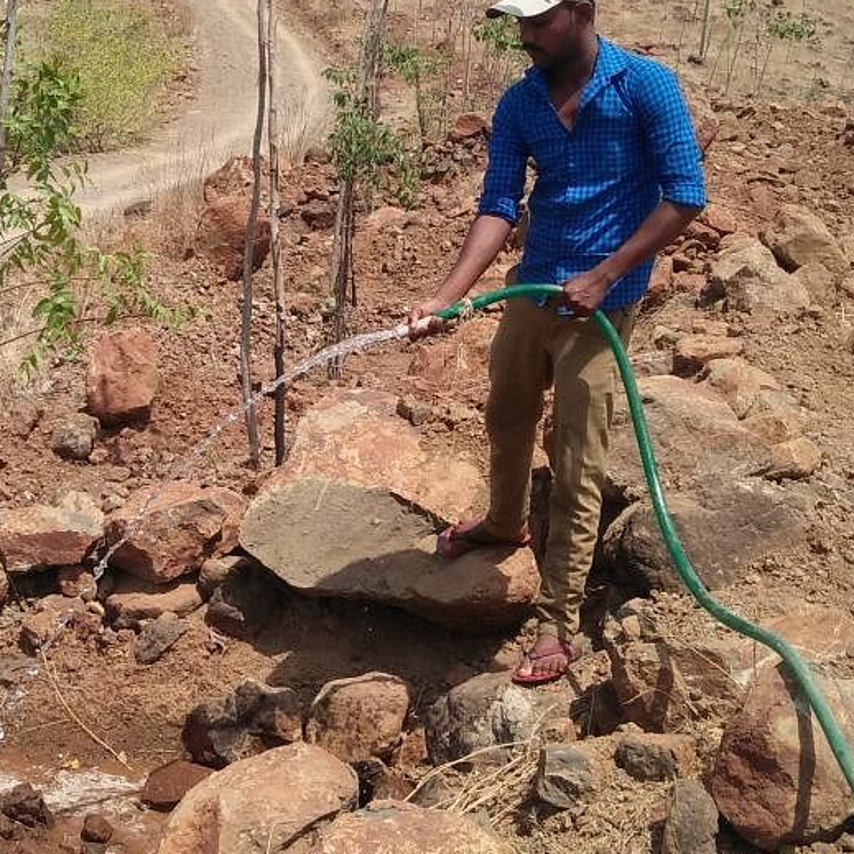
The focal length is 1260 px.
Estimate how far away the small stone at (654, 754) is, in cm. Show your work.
Opposite edges: (613, 756), (696, 759)
Real span ~ 20.0 cm
Span in the image = sqrt((696 - 613)**2 + (759 - 756)**2) = 83 px
Distance = focal length * real span / span in the image = 1260 * 20.0 / 83 = 303.6 cm
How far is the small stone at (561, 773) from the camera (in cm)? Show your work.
Opposite edges: (564, 743), (564, 811)
Real span ~ 16.2 cm
Span in the image = 811 - 743 = 68 px
Distance = focal length * real span / span in the image = 1260 * 16.2 / 68 = 300.2 cm
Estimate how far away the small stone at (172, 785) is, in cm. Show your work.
Opposite edges: (145, 805), (193, 761)
Real span ~ 19.6 cm
Span in the image = sqrt((193 - 145)**2 + (805 - 761)**2) = 65 px
Distance = focal length * real span / span in the image = 1260 * 19.6 / 65 = 379.9 cm
